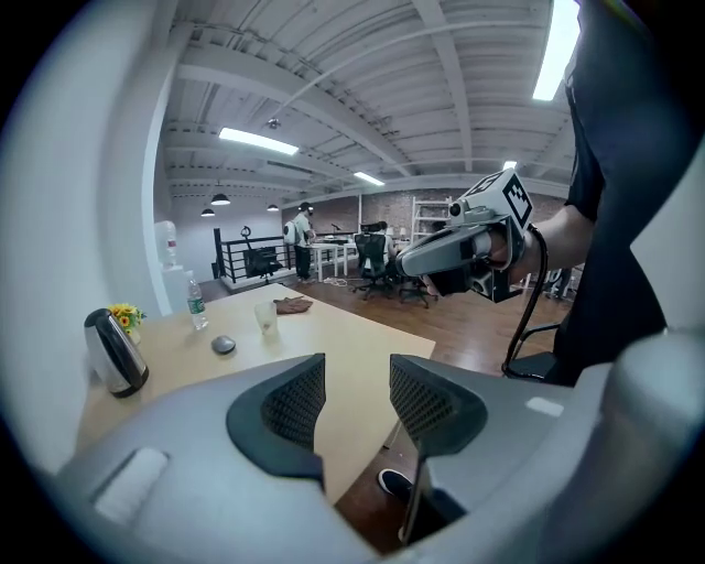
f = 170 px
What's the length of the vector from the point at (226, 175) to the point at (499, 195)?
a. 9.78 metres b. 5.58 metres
b. 5.58 metres
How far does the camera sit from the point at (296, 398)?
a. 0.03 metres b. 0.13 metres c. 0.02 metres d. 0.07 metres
d. 0.07 metres
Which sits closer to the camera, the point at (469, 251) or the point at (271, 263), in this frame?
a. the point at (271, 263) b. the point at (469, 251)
b. the point at (469, 251)
